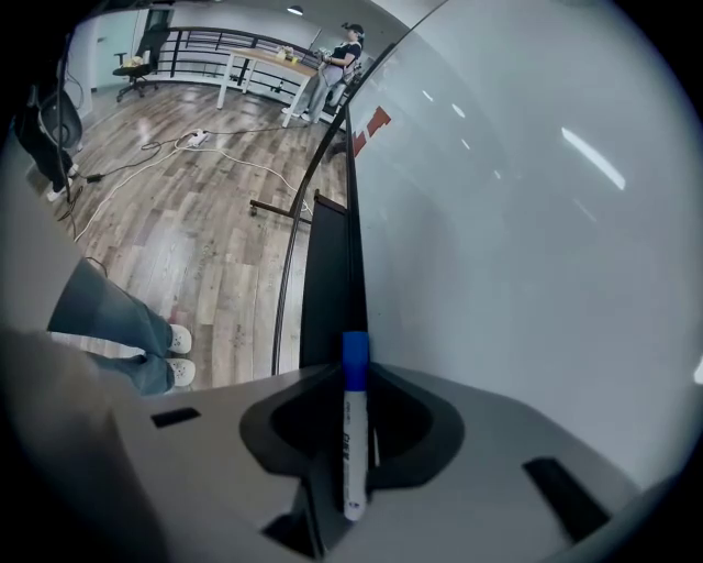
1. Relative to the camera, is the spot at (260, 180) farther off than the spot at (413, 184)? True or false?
true
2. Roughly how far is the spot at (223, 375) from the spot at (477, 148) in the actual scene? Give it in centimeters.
104.5cm
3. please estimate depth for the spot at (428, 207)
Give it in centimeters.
10.4cm
